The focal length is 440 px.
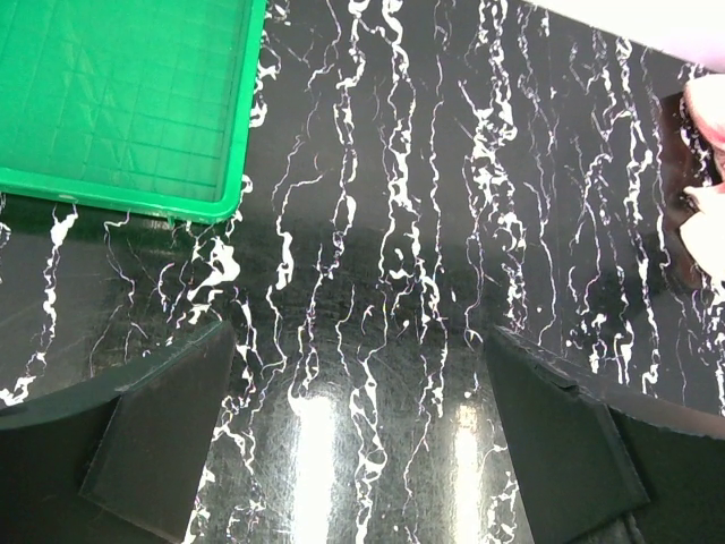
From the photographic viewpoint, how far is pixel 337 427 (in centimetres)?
37.7

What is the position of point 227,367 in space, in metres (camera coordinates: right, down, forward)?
(-0.045, 0.030, 0.143)

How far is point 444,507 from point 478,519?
0.036 meters

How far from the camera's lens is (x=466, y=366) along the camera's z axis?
1.401 feet

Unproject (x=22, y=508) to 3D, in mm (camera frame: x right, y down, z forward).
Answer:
(-48, 33, 62)

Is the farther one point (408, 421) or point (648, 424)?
point (408, 421)

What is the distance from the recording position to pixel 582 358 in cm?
47.2

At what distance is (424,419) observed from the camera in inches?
15.82

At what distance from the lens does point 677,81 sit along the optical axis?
636mm

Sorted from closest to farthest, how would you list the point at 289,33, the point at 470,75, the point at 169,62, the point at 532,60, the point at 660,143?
the point at 169,62 < the point at 289,33 < the point at 470,75 < the point at 532,60 < the point at 660,143

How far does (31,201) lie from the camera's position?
34.2cm

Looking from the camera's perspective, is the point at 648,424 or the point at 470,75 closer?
the point at 648,424

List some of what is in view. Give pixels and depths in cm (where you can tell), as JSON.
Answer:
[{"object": "green tray", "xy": [113, 102], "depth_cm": 37.6}, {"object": "towel", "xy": [708, 232]}]

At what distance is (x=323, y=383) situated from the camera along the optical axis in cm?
38.1

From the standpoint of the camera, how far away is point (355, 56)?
1.540ft

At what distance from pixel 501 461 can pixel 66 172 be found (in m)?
0.456

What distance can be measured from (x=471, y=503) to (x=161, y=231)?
36.3 centimetres

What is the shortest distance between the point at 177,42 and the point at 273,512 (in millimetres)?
421
